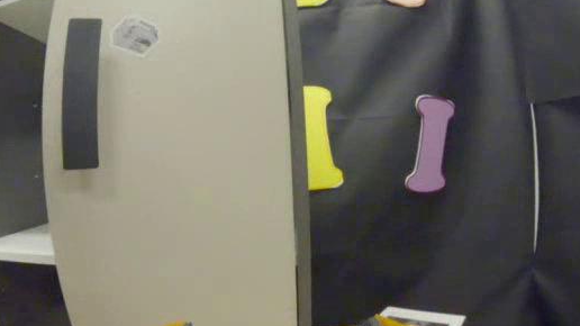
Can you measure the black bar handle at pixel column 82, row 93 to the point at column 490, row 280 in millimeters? approx. 1046 mm
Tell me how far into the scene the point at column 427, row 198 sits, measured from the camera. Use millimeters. approx. 882 mm
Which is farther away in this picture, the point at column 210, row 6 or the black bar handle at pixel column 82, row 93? the point at column 210, row 6
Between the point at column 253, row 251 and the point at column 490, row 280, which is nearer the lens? the point at column 253, row 251
